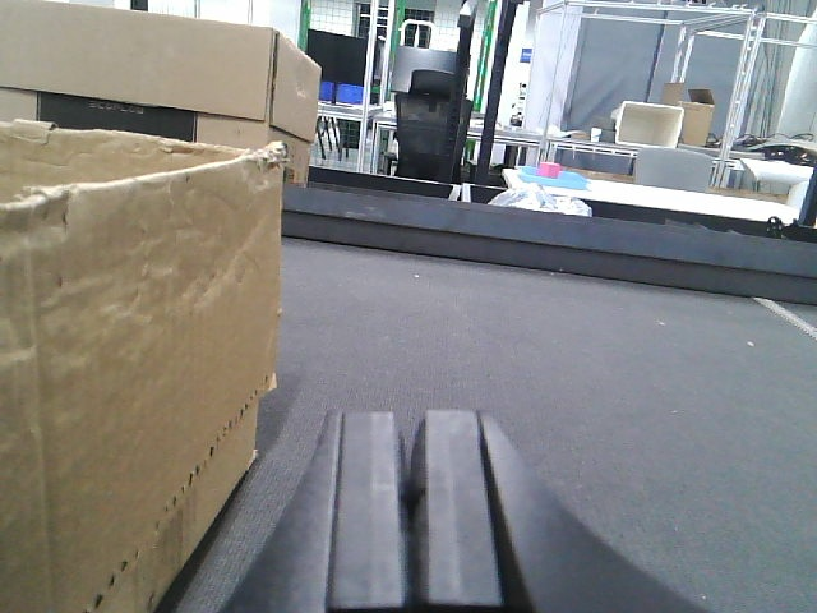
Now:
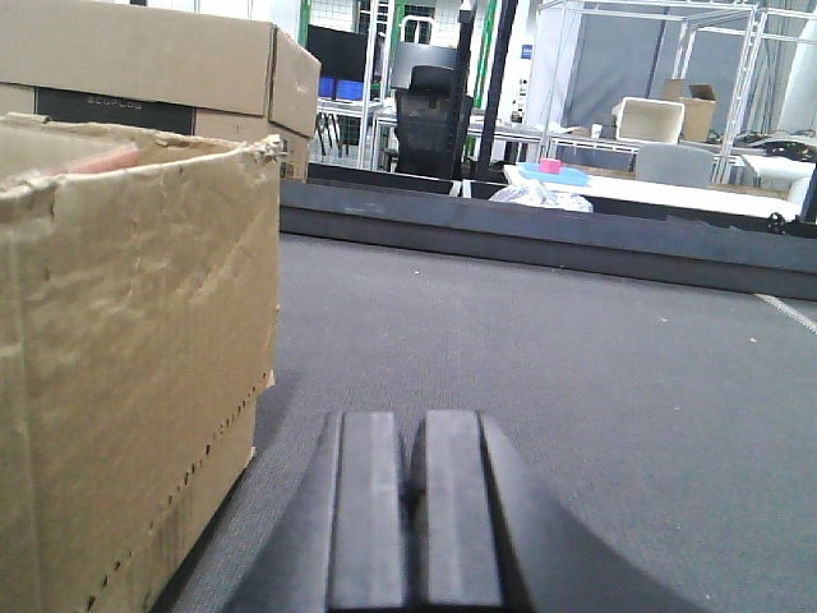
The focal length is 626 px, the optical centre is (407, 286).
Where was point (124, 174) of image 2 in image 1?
[133, 182]
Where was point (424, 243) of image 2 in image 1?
[424, 246]
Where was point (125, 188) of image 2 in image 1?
[134, 196]
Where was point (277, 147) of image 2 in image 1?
[280, 154]
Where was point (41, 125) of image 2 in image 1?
[47, 132]
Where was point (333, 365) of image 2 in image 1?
[334, 369]
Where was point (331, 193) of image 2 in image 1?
[331, 197]
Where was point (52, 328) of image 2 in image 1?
[64, 333]
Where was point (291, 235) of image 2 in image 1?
[293, 239]
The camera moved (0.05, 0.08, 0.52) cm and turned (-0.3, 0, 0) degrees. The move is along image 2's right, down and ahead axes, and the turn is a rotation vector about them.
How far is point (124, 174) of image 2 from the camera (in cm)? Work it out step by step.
Same point in image 1: (133, 182)
Lens distortion: small
With the camera's turn undone = (133, 182) rotated by (0.3, 0, 0) degrees = (133, 179)
Disparity in x = 133 − 124 = 9 px, too small to triangulate
Depth by eye ≈ 19.1 cm
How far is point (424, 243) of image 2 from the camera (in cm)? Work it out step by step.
Same point in image 1: (424, 246)
Lens distortion: small
With the camera's turn undone = (424, 246) rotated by (0.3, 0, 0) degrees = (424, 243)
Disparity in x = 424 − 424 = 0 px, too small to triangulate
Depth by eye ≈ 97.3 cm
